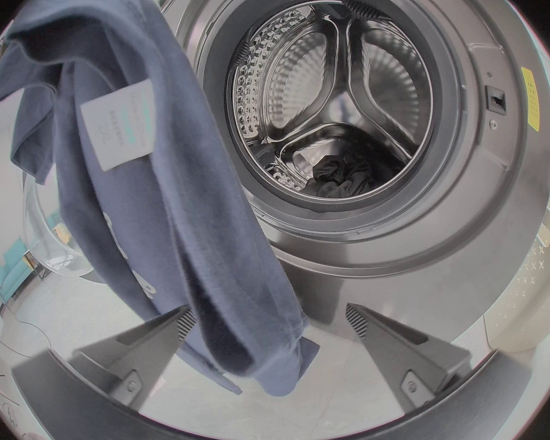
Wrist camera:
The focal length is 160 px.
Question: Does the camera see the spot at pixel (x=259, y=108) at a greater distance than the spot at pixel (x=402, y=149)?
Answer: Yes

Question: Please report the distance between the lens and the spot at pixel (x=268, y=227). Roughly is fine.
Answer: Somewhere near 0.27 m.

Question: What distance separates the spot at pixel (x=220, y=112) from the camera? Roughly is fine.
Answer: Maybe 0.23 m.

